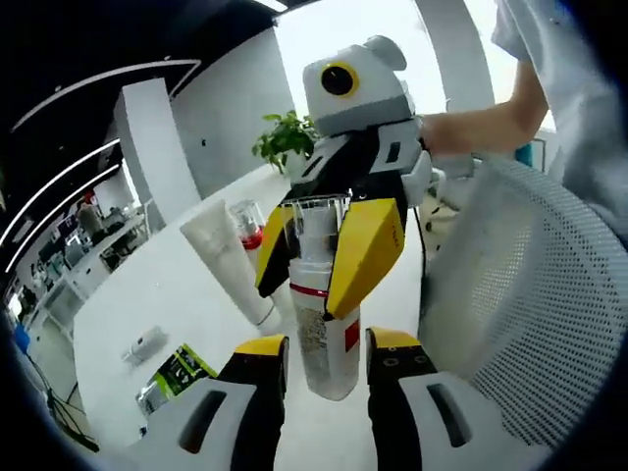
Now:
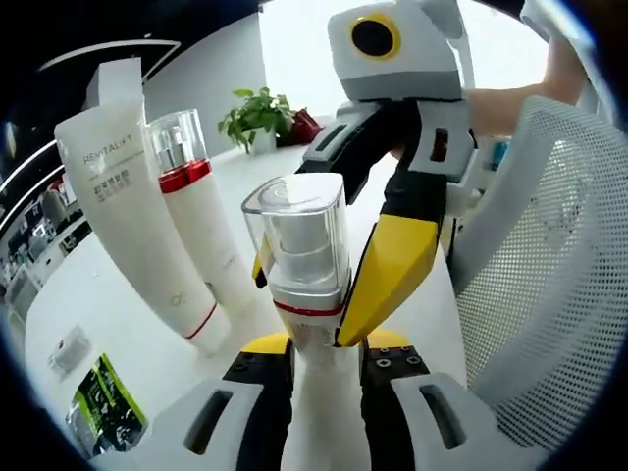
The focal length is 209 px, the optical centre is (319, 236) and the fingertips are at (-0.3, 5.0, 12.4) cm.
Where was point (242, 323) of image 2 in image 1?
[288, 317]
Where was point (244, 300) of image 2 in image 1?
[289, 302]
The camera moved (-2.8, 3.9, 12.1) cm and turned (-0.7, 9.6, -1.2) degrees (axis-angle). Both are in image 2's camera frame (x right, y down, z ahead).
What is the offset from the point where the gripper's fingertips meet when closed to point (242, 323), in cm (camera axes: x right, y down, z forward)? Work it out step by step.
In image 1: (288, 317)
Lens distortion: too large to triangulate
Estimated depth: about 15.9 cm
Right of the camera: about -6.5 cm
Down from the camera: about 7.4 cm
From the fingertips = (right, down, depth) - fingertips = (-6.5, 7.4, 15.9) - (-0.3, 5.0, 12.4) = (-6.2, 2.4, 3.5) cm
Between the fingers? no
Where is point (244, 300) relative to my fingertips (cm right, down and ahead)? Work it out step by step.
In image 1: (289, 302)
Lens distortion: small
With the camera's turn undone = (289, 302) rotated by (0.7, -9.6, 1.2) degrees = (251, 301)
Parallax in x = 251 - 244 = 7 px, too small to triangulate
Estimated depth: about 17.0 cm
Right of the camera: about -6.6 cm
Down from the camera: about 5.7 cm
From the fingertips = (right, down, depth) - fingertips = (-6.6, 5.7, 17.0) - (-0.3, 5.0, 12.4) = (-6.3, 0.7, 4.6) cm
Between the fingers? no
